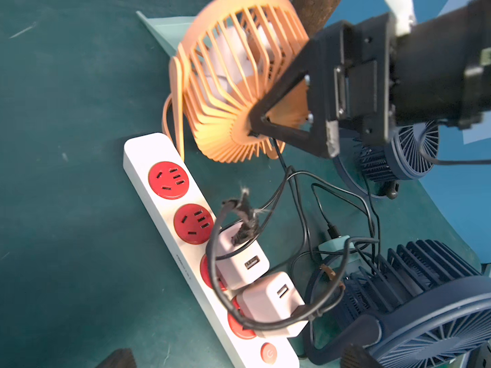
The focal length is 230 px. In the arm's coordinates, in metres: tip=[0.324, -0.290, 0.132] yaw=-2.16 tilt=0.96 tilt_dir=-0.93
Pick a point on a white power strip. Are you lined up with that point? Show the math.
White power strip: pixel (264, 359)
Going straight down, the gripper lands at: (180, 328)
Offset right in the picture ~ 0.065 m
Offset up in the picture ~ -0.022 m
Picture right, in the arm's axes = (cos(yaw), sin(yaw)) = (cos(-2.16), sin(-2.16)) = (-0.556, -0.831)
Picture up, in the arm's axes = (-sin(yaw), cos(yaw)) = (0.831, -0.556)
Move = offset right * picture right + offset up * picture up = 0.065 * (-0.556, -0.831) + (-0.022) * (0.831, -0.556) = (-0.054, -0.042) m
Goal = tip + move = (0.324, -0.290) + (-0.054, -0.042) = (0.270, -0.332) m
Distance to move = sqrt((-0.054)**2 + (-0.042)**2) = 0.068 m
Lined up (within 0.02 m)? 0.068 >= 0.02, so no
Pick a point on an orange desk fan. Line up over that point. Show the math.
Orange desk fan: pixel (243, 40)
Going straight down, the gripper lands at: (180, 328)
Offset right in the picture ~ 0.003 m
Offset up in the picture ~ 0.181 m
Picture right, in the arm's axes = (cos(yaw), sin(yaw)) = (cos(-2.16), sin(-2.16)) = (-0.556, -0.831)
Picture up, in the arm's axes = (-sin(yaw), cos(yaw)) = (0.831, -0.556)
Move = offset right * picture right + offset up * picture up = 0.003 * (-0.556, -0.831) + 0.181 * (0.831, -0.556) = (0.149, -0.103) m
Goal = tip + move = (0.324, -0.290) + (0.149, -0.103) = (0.473, -0.393) m
Distance to move = sqrt(0.149**2 + (-0.103)**2) = 0.181 m
Lined up before the move (within 0.02 m)? 0.181 >= 0.02, so no
